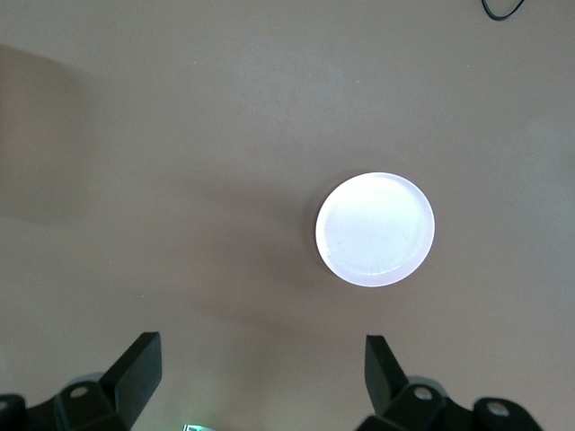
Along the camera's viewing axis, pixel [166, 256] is 58 centimeters out.
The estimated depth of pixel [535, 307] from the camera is 59 centimeters.
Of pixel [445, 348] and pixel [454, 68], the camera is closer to pixel [454, 68].
